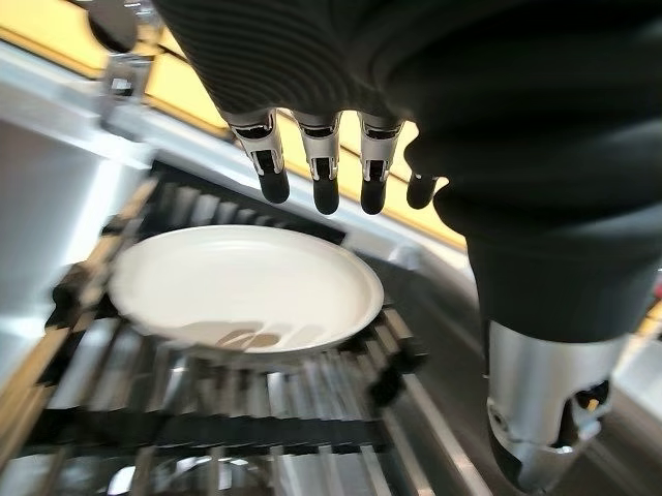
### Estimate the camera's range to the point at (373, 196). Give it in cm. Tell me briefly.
The distance between the lens and the point at (373, 196) is 18.5 cm.

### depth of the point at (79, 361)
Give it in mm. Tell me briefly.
The point at (79, 361) sits 176 mm from the camera.

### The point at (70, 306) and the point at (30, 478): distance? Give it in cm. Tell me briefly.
The distance from the point at (70, 306) to the point at (30, 478) is 7.9 cm.

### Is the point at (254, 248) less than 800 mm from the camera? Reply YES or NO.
YES.

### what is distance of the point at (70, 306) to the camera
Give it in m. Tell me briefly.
In camera coordinates, the point at (70, 306) has a depth of 0.172 m.

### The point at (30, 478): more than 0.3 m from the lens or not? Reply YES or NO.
NO.

